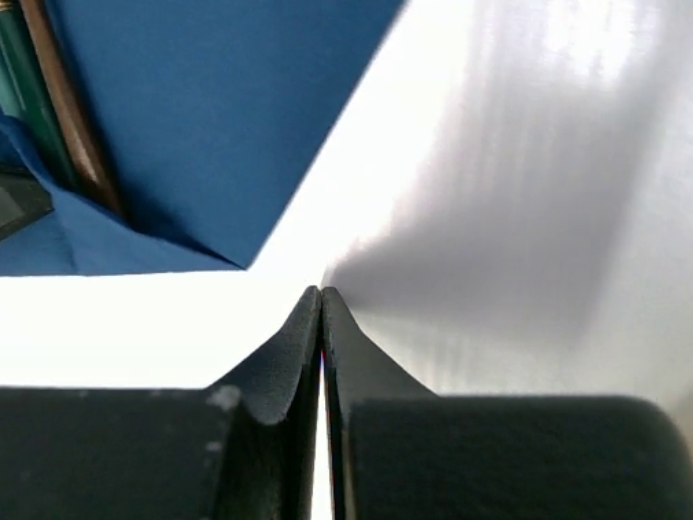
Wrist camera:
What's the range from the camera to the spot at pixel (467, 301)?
I'd estimate 0.132 m.
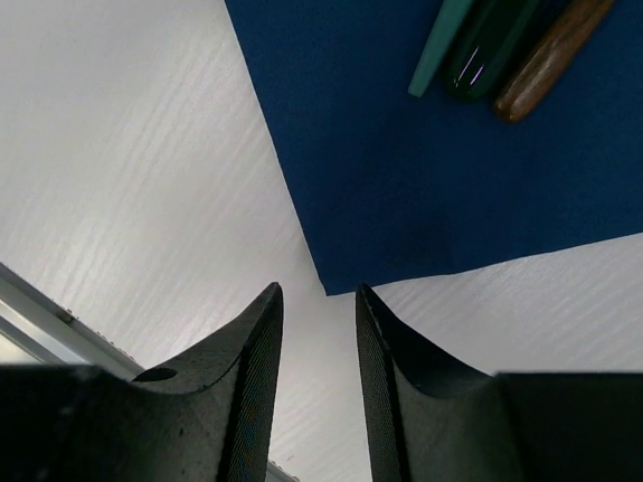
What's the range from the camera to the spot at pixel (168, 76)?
I'd estimate 0.154 m.
